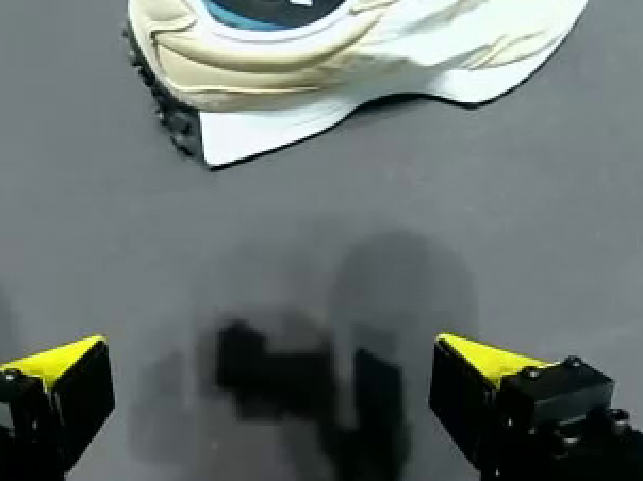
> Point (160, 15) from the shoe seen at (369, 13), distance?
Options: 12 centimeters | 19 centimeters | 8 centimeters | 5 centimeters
8 centimeters
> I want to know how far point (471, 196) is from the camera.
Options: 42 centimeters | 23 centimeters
23 centimeters
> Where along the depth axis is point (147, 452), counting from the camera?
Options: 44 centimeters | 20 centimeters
20 centimeters
